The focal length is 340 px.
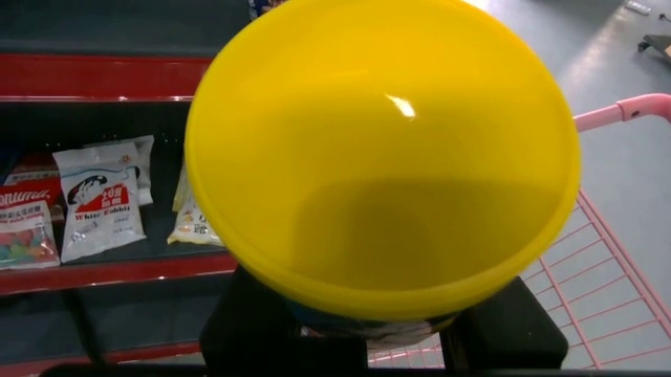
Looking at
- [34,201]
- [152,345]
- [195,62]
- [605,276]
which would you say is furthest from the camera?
[605,276]

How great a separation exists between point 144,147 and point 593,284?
1627 millimetres

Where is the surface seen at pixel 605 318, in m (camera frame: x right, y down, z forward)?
(0.998, 0.485, 1.281)

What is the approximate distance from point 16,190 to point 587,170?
2139 millimetres

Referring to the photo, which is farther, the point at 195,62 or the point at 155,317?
the point at 155,317

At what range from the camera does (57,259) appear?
578 millimetres

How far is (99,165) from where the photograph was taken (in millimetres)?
640

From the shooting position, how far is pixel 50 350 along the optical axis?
32.92 inches

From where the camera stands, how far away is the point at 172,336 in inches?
33.87

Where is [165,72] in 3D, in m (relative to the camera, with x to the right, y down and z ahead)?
(-0.159, -0.107, 0.308)

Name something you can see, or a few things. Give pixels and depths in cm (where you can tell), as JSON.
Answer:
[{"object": "pink wire cart", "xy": [642, 106]}, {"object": "white snack bag", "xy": [100, 199], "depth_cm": 61.2}]

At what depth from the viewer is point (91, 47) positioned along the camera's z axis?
292 millimetres

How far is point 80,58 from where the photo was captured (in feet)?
0.948

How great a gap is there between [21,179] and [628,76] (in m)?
3.063

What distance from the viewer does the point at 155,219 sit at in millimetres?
639

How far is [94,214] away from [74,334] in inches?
18.64

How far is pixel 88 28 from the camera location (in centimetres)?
31.1

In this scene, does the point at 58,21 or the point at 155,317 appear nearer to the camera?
the point at 58,21
